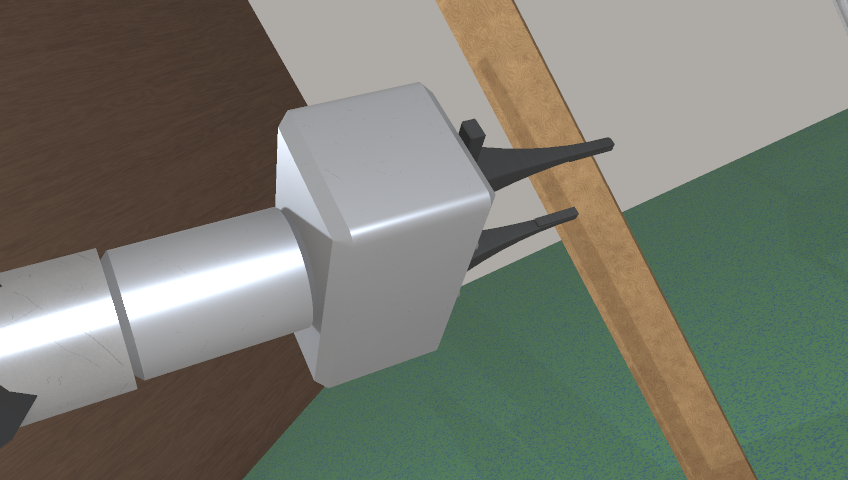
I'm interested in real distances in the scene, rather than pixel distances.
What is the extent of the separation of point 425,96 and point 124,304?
0.403 ft

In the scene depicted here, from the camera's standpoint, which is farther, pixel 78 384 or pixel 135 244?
pixel 135 244

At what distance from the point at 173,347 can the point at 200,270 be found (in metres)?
0.03

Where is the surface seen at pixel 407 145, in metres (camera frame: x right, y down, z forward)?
(-0.006, -0.032, 0.279)

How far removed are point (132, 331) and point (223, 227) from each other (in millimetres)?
47

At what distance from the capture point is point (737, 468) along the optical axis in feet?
4.50

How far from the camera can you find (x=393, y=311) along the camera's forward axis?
0.31 meters

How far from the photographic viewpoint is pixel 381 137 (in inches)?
10.98

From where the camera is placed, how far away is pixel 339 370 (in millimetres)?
327

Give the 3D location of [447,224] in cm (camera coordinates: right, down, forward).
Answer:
(0.8, -0.5, 27.1)

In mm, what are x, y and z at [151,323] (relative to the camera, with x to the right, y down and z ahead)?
(-87, 27, 267)

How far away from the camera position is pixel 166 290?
10.59 inches

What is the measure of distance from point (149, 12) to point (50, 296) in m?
4.31

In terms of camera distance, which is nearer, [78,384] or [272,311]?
[78,384]

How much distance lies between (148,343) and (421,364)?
140.44 inches

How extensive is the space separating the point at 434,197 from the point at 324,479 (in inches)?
119.08

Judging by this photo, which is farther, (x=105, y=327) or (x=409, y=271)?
(x=409, y=271)

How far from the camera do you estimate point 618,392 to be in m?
2.56

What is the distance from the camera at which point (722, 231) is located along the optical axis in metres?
3.38

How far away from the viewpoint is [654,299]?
131.5 cm

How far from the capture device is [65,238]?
3308 mm
